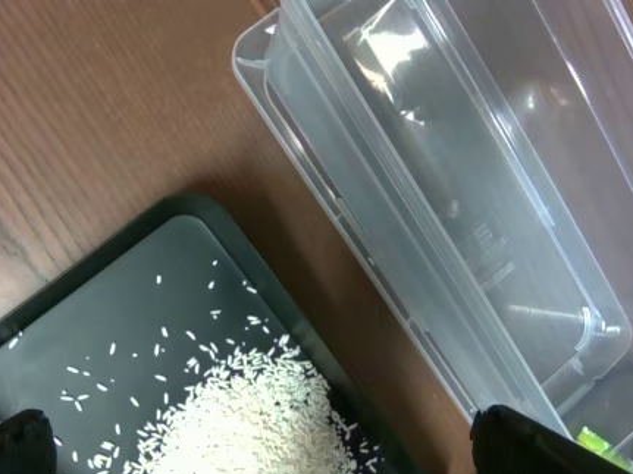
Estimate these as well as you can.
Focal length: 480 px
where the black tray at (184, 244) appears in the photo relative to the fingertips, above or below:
above
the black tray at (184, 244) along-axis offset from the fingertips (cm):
19.0
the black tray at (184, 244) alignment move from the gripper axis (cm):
4.5 left, 4.2 down
